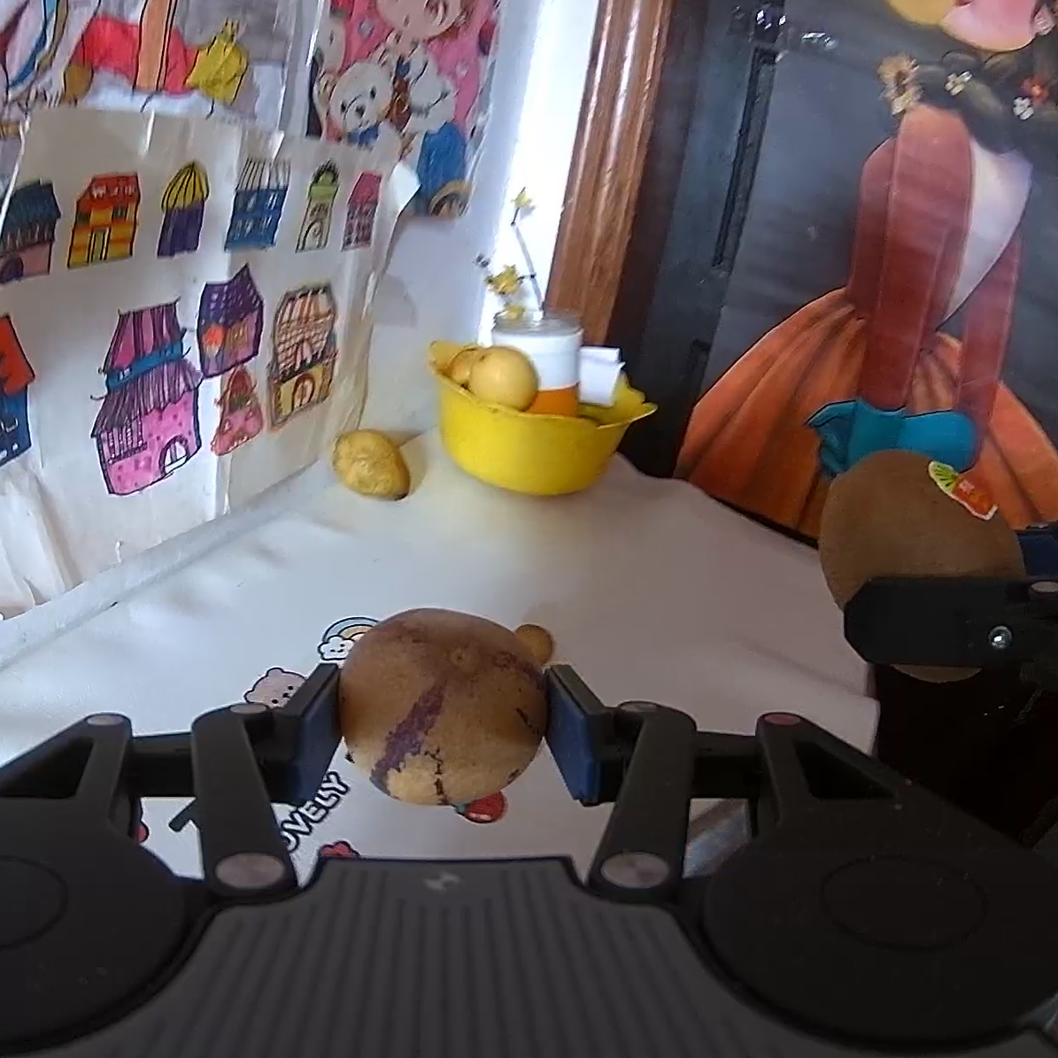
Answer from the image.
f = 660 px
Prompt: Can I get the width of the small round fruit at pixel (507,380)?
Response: Roughly 57 mm.

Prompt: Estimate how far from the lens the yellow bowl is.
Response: Roughly 569 mm.

